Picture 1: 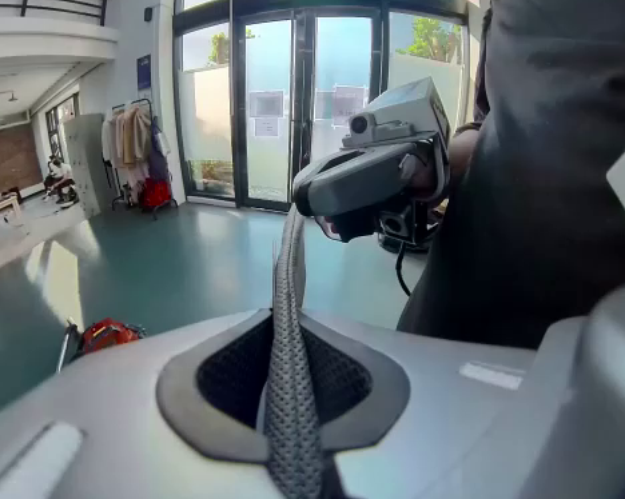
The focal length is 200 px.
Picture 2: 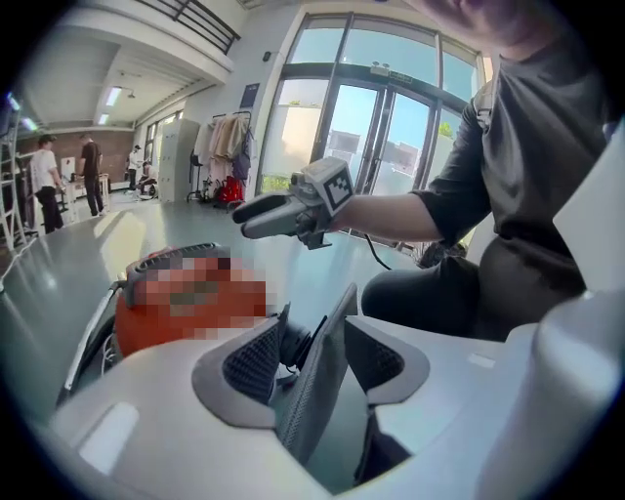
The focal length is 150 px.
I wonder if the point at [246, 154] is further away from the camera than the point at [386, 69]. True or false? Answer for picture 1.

True.

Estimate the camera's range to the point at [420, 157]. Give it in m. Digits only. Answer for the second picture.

1.64

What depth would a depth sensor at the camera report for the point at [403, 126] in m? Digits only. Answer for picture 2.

1.55

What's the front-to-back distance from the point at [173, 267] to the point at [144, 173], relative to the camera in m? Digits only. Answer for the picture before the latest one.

0.37

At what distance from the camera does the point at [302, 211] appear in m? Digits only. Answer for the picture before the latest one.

0.12

